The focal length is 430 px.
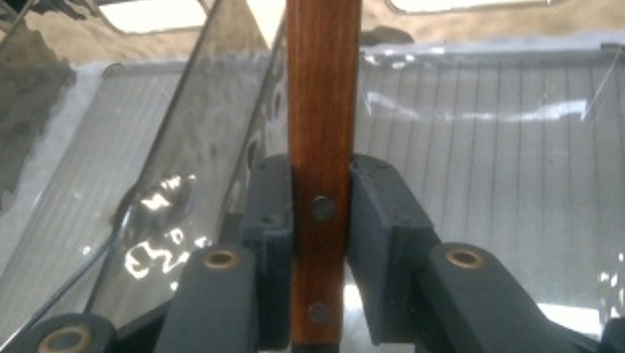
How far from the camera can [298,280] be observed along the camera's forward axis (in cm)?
9.2

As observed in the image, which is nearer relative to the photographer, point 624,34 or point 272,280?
point 272,280

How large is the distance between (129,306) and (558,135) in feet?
0.688

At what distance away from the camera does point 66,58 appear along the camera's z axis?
1.007ft

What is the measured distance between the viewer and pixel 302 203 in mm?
88

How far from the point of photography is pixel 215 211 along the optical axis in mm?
225

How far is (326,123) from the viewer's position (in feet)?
0.276

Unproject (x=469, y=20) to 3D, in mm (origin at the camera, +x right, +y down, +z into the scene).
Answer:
(83, -83, 231)

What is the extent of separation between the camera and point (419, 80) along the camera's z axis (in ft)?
0.822

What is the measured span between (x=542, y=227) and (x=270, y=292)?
0.168 metres

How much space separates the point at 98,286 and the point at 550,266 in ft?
0.600

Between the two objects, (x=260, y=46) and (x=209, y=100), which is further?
(x=260, y=46)

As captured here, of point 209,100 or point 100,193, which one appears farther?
point 100,193

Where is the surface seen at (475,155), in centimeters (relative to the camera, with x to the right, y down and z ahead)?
(8.1, -1.1, 22.2)

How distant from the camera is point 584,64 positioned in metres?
0.229

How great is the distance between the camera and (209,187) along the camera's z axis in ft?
0.713

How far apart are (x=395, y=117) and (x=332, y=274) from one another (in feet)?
0.547

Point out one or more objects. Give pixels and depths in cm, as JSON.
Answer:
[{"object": "wooden-handled knife", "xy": [320, 121], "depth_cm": 8.4}]
